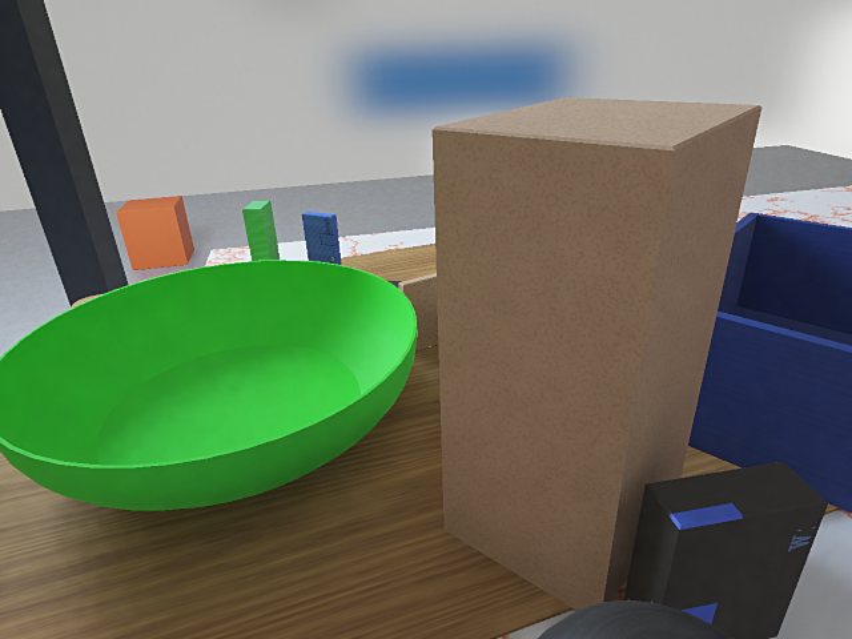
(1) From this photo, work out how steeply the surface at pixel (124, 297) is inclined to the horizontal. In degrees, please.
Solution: approx. 85 degrees
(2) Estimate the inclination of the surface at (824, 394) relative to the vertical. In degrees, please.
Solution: approx. 0 degrees
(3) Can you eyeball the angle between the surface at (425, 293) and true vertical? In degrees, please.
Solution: approx. 0 degrees
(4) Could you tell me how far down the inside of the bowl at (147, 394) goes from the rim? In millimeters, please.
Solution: approx. 48 mm
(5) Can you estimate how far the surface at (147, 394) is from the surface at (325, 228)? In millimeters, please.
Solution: approx. 206 mm
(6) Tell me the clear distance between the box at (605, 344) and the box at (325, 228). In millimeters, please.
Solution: approx. 260 mm
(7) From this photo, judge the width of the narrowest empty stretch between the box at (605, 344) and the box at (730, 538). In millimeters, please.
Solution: approx. 4 mm
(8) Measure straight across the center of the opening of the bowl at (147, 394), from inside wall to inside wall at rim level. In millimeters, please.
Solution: approx. 205 mm
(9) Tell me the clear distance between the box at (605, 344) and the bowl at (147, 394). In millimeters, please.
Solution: approx. 40 mm
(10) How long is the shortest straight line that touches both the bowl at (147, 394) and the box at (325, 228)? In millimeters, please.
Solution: approx. 95 mm
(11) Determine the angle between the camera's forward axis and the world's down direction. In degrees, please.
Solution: approx. 63 degrees
